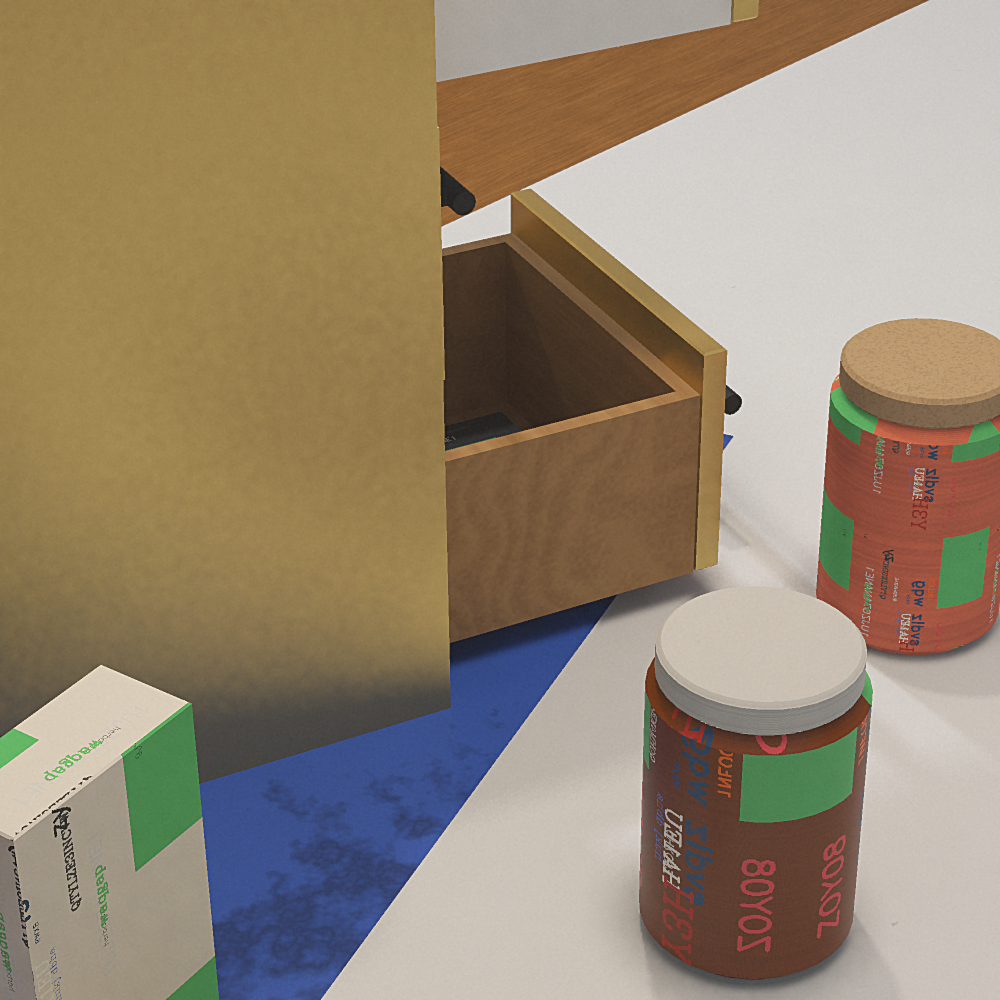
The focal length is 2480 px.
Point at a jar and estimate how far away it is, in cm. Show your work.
Pixel: (914, 486)
Endpoints: (908, 319), (908, 654)
Apparent span = 654 - 319 = 335 px
Actual span ≈ 15.2 cm
Depth = focal length × actual span / apparent span = 2480 × 15.2 / 335 = 112.5 cm
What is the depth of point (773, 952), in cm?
94.0
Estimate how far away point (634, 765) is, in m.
1.068
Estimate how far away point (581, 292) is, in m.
1.203
